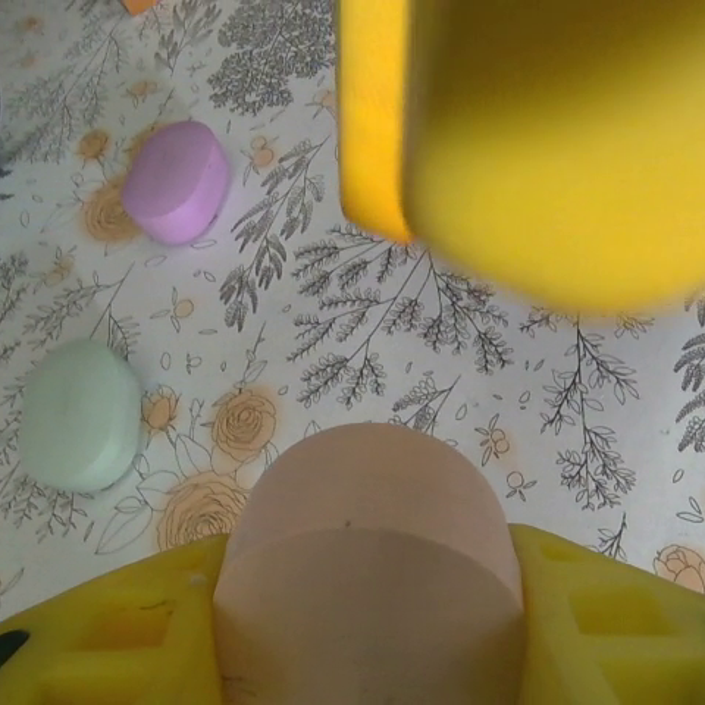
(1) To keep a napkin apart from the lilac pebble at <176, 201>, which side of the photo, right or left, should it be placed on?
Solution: right
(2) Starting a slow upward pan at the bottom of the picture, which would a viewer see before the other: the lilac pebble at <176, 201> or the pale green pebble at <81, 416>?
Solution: the pale green pebble
